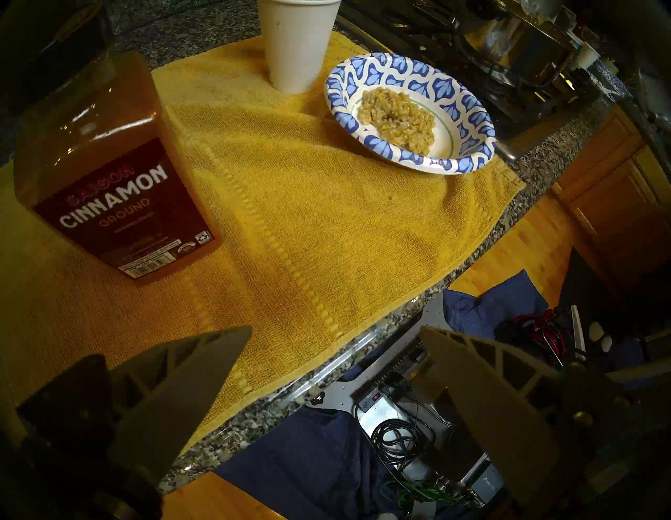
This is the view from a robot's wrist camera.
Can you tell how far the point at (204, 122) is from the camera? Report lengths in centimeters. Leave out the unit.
23
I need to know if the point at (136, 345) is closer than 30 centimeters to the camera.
yep
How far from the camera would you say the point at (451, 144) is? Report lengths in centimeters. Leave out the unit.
28
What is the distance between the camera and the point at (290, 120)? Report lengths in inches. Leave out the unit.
9
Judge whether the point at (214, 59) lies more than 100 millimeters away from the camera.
yep
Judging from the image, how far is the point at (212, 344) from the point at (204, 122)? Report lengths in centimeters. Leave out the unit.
24
